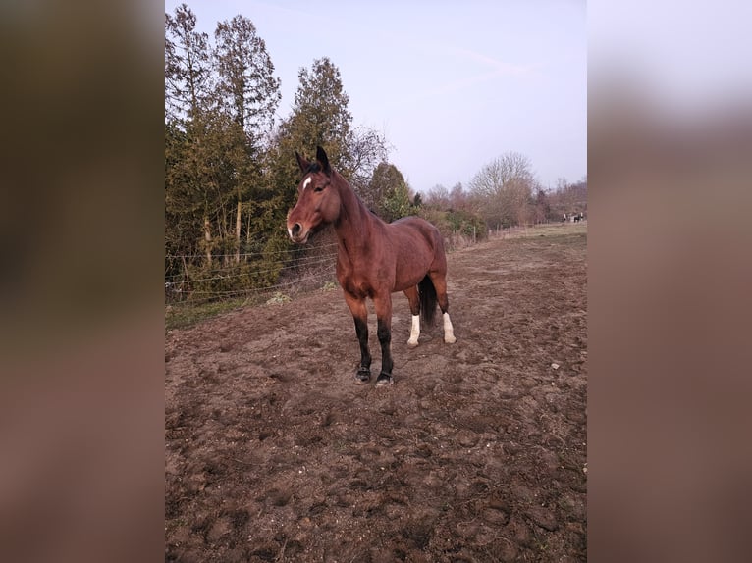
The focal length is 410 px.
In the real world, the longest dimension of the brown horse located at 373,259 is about 240 centimeters.
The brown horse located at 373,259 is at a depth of 389 centimeters.
